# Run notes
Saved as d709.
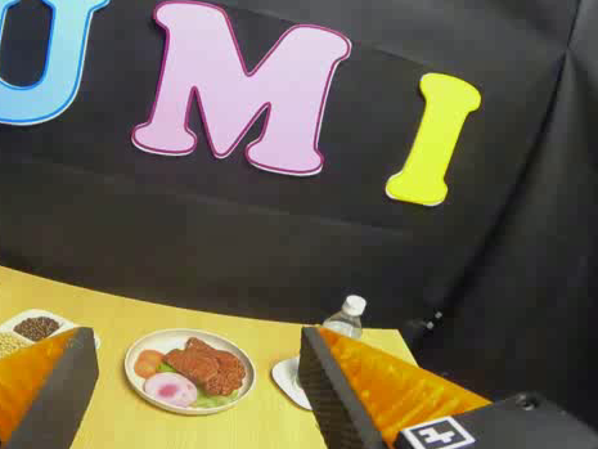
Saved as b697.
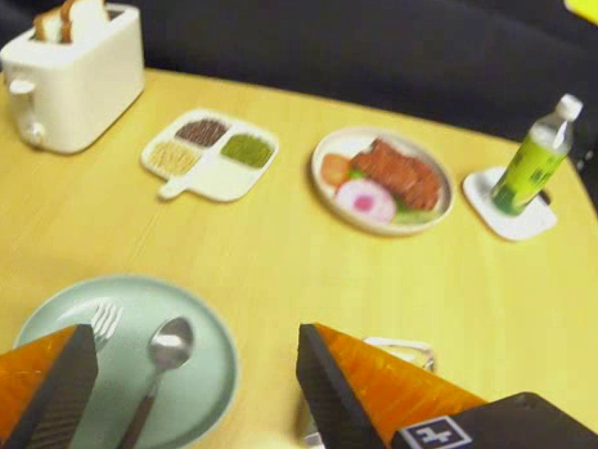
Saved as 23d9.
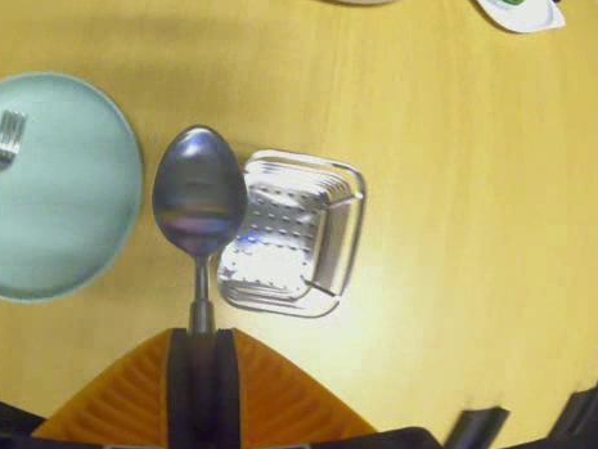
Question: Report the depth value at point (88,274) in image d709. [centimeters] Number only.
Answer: 77.7

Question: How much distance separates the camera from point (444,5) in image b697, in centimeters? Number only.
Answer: 58.1

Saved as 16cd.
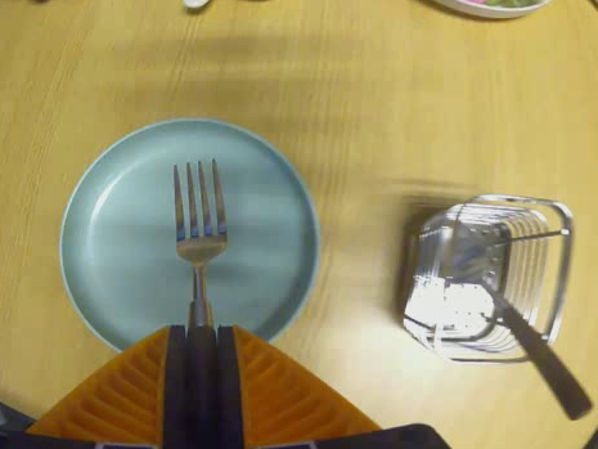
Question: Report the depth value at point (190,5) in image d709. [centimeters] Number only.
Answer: 58.9

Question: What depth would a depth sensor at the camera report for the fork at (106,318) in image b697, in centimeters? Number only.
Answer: 36.1

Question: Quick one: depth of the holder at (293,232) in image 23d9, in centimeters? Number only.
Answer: 32.4

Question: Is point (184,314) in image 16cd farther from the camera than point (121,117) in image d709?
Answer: No.

